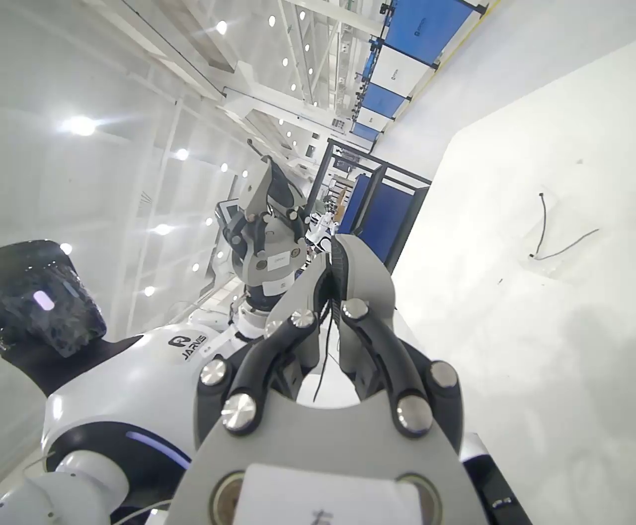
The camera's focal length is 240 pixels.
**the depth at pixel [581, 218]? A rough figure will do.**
0.30m or so.

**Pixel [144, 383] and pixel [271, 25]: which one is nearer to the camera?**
Closer: pixel [144, 383]

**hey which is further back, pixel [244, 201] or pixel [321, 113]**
Pixel [321, 113] is the farther one.

